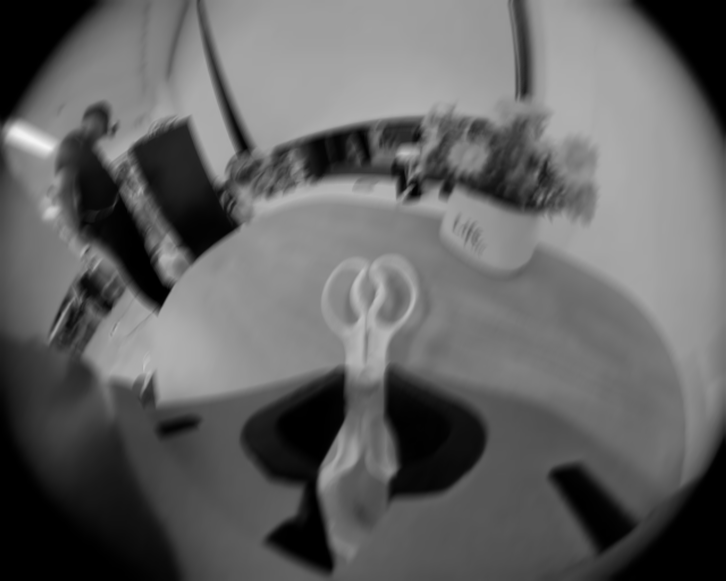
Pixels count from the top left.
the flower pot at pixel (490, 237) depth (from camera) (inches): 6.0
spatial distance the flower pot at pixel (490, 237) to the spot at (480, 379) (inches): 5.5
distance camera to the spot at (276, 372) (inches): 5.3
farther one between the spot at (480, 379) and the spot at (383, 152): spot at (383, 152)
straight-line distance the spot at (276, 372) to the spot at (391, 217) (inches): 11.3
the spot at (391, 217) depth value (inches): 11.5
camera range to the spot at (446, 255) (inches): 8.0
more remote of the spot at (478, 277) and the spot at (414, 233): spot at (414, 233)
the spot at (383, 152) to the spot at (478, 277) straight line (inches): 33.4
